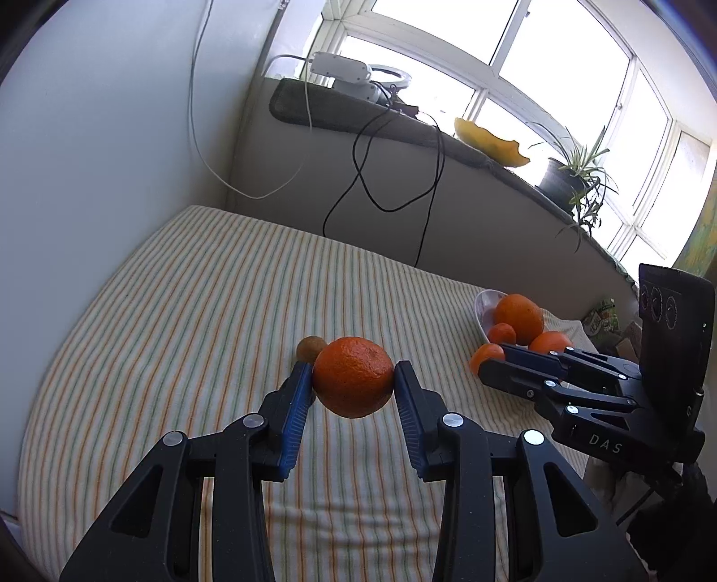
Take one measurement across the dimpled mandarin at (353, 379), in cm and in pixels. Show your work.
Actual span ≈ 3.7 cm
Opposite edges: (353, 336), (353, 418)
Span in pixels = 418 - 336 = 82 px
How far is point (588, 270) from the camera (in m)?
0.617
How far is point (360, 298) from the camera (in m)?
0.289
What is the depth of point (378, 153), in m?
0.443
